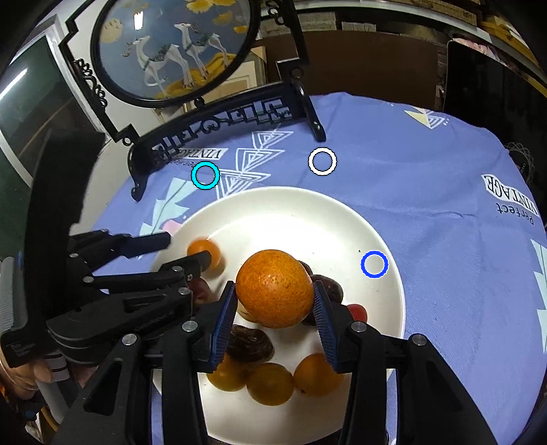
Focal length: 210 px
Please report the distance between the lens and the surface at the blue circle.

Roughly 16.9 cm.

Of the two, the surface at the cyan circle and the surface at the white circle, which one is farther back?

The surface at the cyan circle.

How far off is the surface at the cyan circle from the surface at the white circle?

Roughly 19.1 cm.

